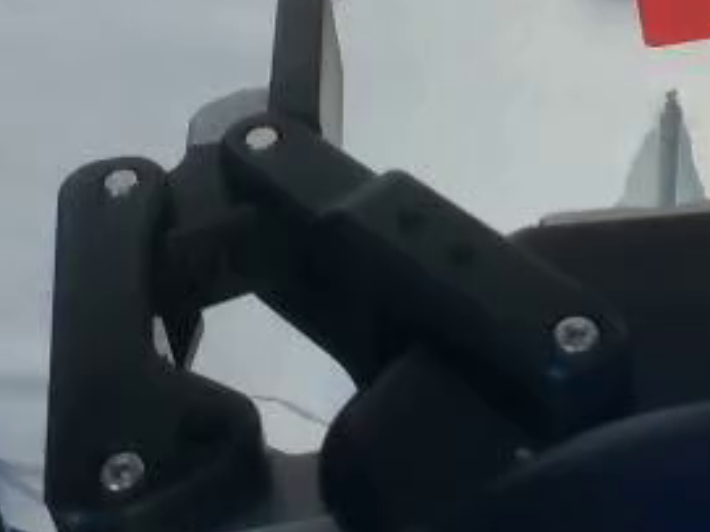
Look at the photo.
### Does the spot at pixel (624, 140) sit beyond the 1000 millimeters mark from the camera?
Nope.

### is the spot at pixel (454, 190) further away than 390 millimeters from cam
Yep.

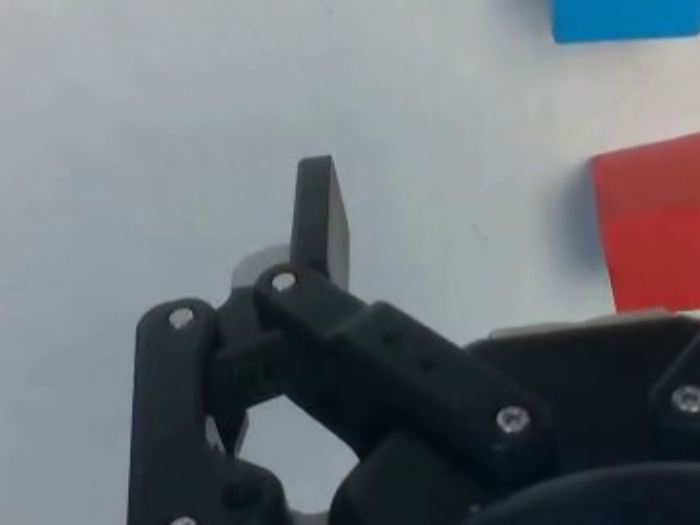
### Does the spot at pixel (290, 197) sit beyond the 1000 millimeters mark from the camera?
Nope.

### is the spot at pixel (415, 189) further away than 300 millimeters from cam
Yep.

